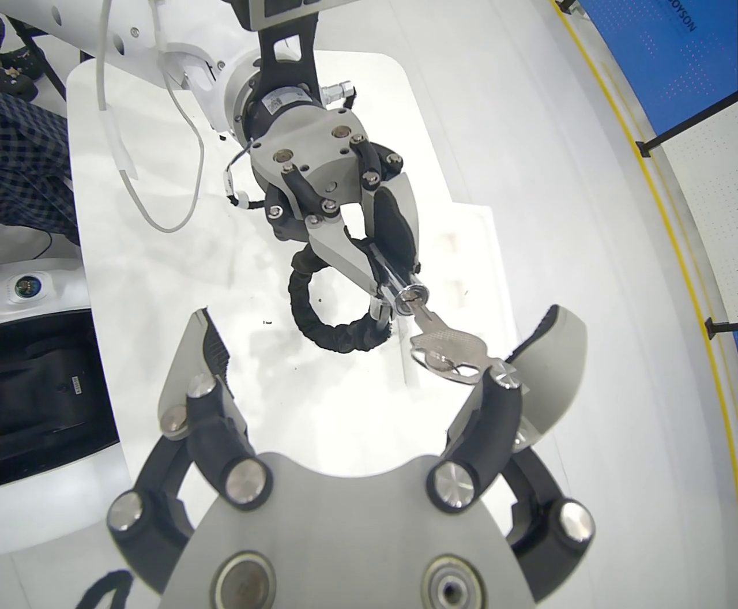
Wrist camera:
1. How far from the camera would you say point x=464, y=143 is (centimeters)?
138.6
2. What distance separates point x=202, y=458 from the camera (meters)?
0.066
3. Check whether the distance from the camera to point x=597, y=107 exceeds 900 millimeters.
Yes.
